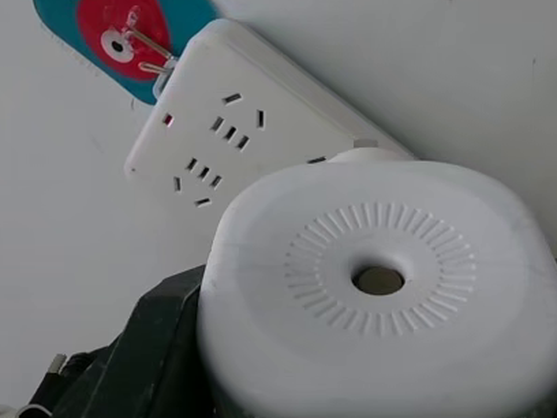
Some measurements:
range to the mosquito repellent heater near 388,344 - 0.071 m
which farther the spot at 497,303 or the spot at 354,52 - The spot at 354,52
the spot at 432,220 or the spot at 122,372 nearer camera - The spot at 122,372
the spot at 284,342 → the mosquito repellent heater near 388,344 length - 0.014 m
3D distance between the spot at 354,52 and the spot at 67,85 - 0.147 m
the spot at 305,153 observed depth - 0.241 m
the spot at 284,342 depth - 0.071 m
